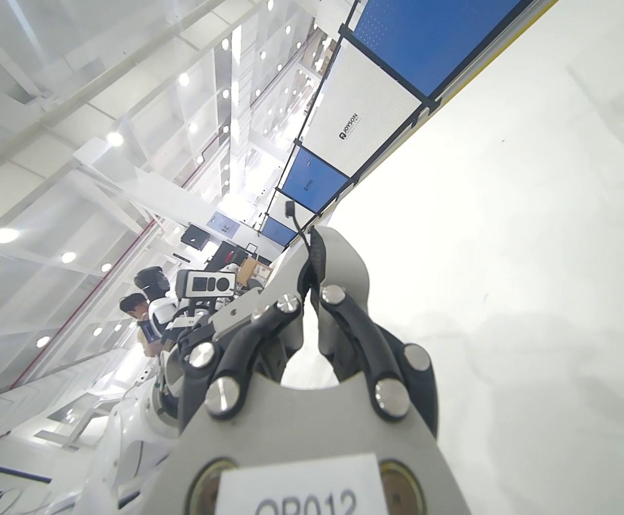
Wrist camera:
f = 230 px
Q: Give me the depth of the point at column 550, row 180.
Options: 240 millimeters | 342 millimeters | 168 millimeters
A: 168 millimeters
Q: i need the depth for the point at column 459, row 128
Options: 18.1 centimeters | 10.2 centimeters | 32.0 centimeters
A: 32.0 centimeters
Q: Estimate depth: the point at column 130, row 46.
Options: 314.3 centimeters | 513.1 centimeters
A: 513.1 centimeters
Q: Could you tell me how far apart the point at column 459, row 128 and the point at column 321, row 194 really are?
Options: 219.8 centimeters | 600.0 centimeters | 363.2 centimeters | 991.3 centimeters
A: 363.2 centimeters
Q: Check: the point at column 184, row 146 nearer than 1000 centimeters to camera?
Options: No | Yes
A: Yes
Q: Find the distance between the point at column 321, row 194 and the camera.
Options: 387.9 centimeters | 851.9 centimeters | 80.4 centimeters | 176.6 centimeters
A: 387.9 centimeters
